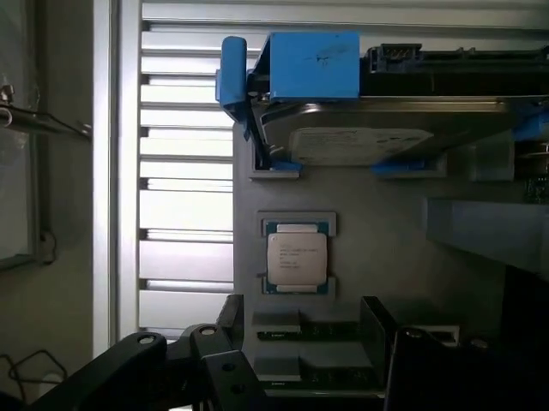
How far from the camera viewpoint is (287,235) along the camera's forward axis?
0.241 metres

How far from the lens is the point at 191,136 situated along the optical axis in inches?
10.20

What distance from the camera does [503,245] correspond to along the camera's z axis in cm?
15.4

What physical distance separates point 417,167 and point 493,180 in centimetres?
5.7

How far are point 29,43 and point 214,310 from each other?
3.759ft

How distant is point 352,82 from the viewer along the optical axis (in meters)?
0.096

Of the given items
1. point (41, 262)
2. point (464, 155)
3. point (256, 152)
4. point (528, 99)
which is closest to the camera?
point (528, 99)

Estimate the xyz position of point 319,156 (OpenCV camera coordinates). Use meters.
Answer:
(0.027, -0.032, 0.202)

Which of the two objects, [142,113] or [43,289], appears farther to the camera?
[43,289]

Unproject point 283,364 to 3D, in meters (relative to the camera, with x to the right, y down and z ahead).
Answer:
(0.007, 0.116, 0.251)

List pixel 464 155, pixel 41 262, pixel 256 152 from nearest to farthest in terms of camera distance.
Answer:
1. pixel 256 152
2. pixel 464 155
3. pixel 41 262

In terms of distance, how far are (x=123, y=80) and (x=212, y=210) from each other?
0.121 metres

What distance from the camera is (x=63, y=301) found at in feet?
3.685

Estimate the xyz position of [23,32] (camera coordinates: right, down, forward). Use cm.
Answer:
(-73.1, -51.7, 97.6)

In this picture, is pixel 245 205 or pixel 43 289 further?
pixel 43 289

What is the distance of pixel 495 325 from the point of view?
0.250m

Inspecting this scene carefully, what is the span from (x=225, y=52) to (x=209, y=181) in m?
0.173

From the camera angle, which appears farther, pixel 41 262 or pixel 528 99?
pixel 41 262

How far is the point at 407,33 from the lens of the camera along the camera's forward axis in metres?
0.250

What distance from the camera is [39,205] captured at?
1.054m

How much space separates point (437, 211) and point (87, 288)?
3.856 feet

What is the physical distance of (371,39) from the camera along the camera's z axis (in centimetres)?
25.1

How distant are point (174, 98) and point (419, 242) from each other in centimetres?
21.5
